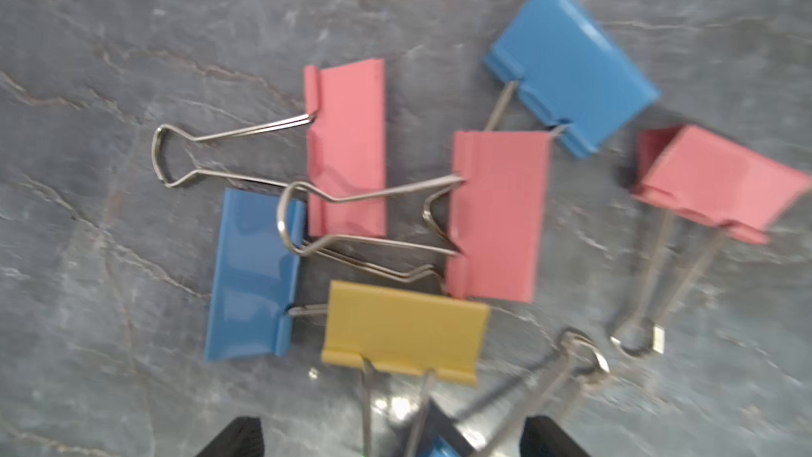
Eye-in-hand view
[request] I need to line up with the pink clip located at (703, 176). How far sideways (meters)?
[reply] 0.112 m to the right
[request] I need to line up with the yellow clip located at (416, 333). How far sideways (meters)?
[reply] 0.010 m to the right
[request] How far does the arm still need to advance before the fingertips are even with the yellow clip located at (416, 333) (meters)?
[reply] about 0.022 m
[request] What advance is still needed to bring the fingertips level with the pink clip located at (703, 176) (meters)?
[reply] about 0.052 m
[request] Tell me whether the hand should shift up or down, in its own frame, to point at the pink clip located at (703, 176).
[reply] up
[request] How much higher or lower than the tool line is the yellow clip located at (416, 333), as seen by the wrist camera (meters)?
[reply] 0.015 m up
